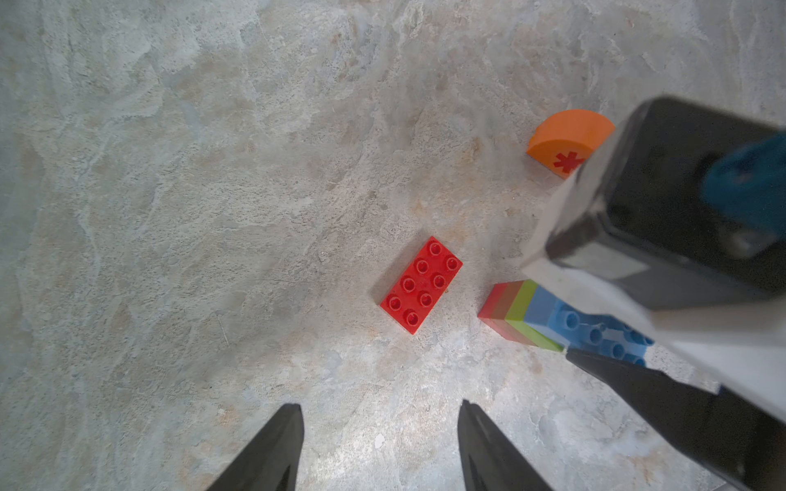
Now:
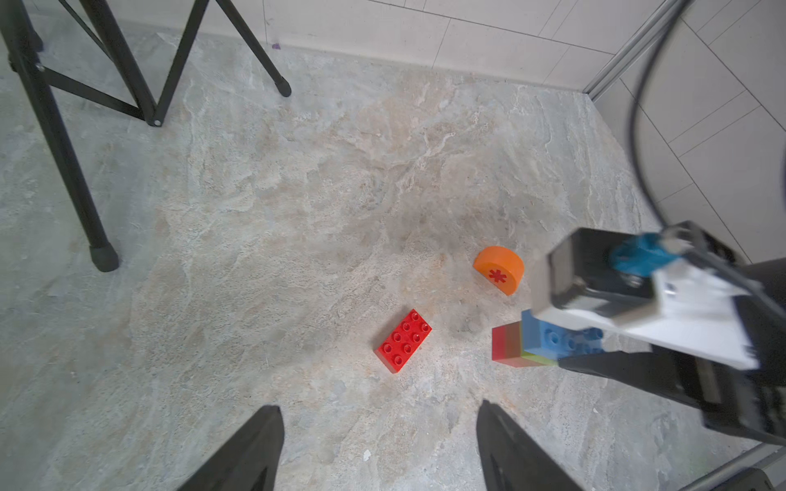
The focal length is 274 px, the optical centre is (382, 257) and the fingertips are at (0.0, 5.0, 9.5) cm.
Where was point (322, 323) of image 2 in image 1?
[298, 275]
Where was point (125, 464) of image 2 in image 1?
[67, 486]
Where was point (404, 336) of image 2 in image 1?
[420, 281]
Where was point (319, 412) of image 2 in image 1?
[308, 396]
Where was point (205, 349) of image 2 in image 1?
[137, 333]
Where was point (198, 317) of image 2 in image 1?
[117, 290]
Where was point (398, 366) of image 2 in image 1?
[413, 326]
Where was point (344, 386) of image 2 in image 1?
[339, 357]
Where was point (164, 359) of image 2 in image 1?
[84, 353]
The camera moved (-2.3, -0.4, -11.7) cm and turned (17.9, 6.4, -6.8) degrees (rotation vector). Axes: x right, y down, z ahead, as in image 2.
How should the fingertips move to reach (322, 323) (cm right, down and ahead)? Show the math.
In image 1: (298, 275)
Lens distortion: small
Without the rotation = (298, 275) rotated by (-17.9, -6.4, 6.8) degrees = (249, 355)
Disparity in x = 249 − 322 = -73 px
Pixels from centre = 249 − 382 = -133 px
Depth = (focal length × move right − pixels from centre × move ahead) ÷ disparity = (274 × (-2.3) − (-133) × (-11.7)) ÷ (-73) = (-630.2 − 1556.1) ÷ (-73) = -2186.3 ÷ (-73) = 29.9 cm
Right of the camera ≈ -6.5 cm
Down from the camera ≈ 6.7 cm
From the fingertips = (right, down, depth) − fingertips = (-6.5, 6.7, 29.9) − (0.0, 5.0, 9.5) = (-6.5, 1.7, 20.4) cm
If I closed now, would that point be between the fingertips? no
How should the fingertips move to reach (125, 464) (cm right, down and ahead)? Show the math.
In image 1: (67, 486)
Lens distortion: small
Without the rotation = (67, 486) rotated by (-17.9, -6.4, 6.8) degrees = (-254, 699)
Disparity in x = -254 − 125 = -379 px
Pixels from centre = -254 − 382 = -636 px
Depth = (focal length × move right − pixels from centre × move ahead) ÷ disparity = (274 × (-2.3) − (-636) × (-11.7)) ÷ (-379) = (-630.2 − 7441.2) ÷ (-379) = -8071.4 ÷ (-379) = 21.3 cm
Right of the camera ≈ -20.1 cm
Down from the camera ≈ 15.0 cm
From the fingertips = (right, down, depth) − fingertips = (-20.1, 15.0, 21.3) − (0.0, 5.0, 9.5) = (-20.1, 10.0, 11.8) cm
If I closed now, would that point be between the fingertips? no
